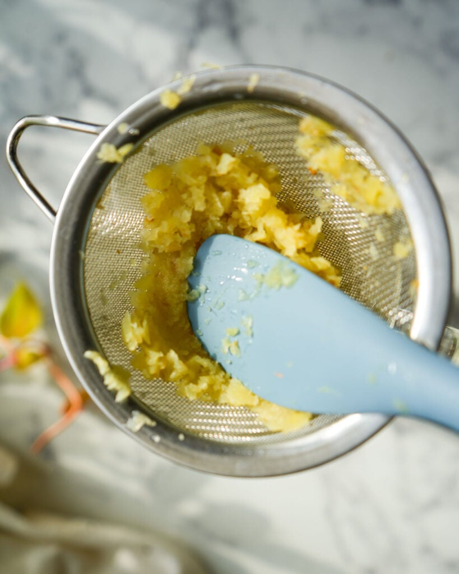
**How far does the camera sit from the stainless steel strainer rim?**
25.4 cm

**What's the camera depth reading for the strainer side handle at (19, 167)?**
26.9 cm

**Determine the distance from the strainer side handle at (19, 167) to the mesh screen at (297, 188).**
10.3 cm

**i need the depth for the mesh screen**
29.6 cm

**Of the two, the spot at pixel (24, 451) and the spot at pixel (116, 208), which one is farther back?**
The spot at pixel (24, 451)

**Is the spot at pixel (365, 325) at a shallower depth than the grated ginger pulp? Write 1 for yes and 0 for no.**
1

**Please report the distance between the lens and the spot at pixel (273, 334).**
27.2 cm

